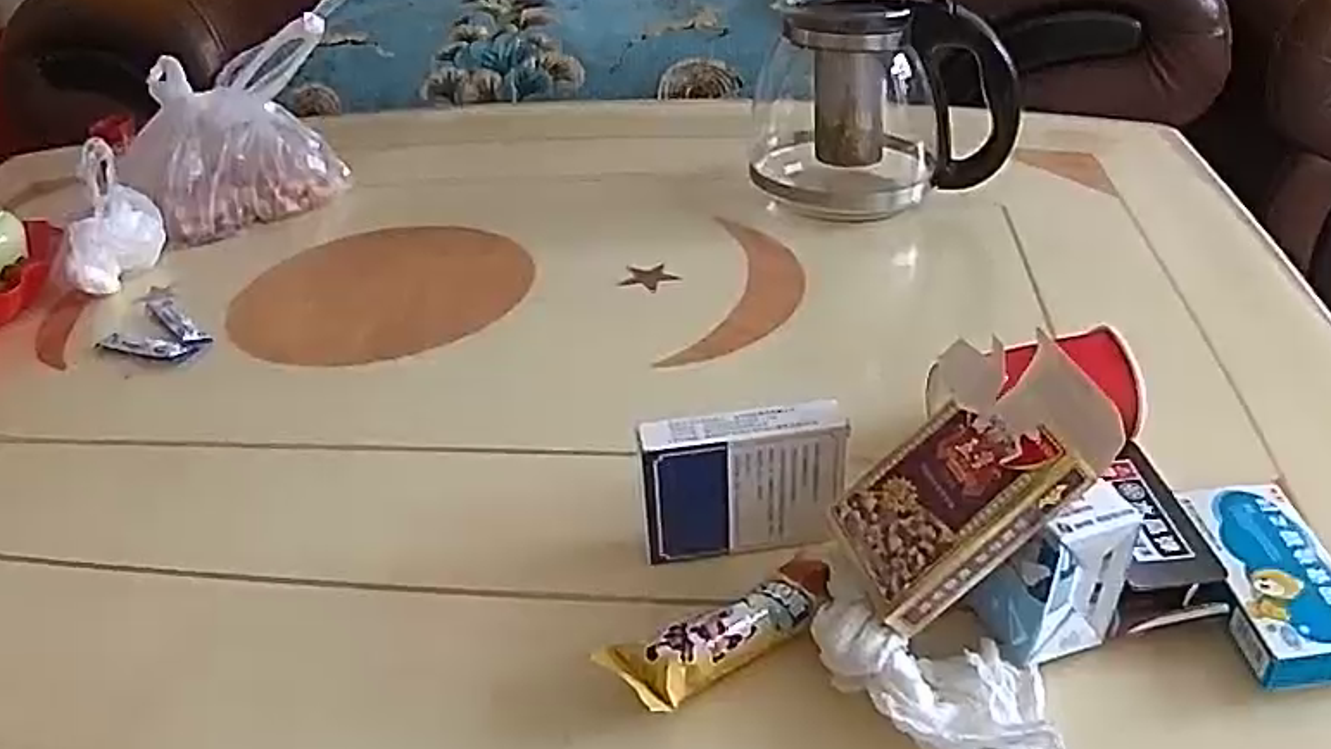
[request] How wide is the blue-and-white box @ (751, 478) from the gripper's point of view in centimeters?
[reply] 8.3
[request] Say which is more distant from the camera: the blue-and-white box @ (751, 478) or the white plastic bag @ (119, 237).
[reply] white plastic bag
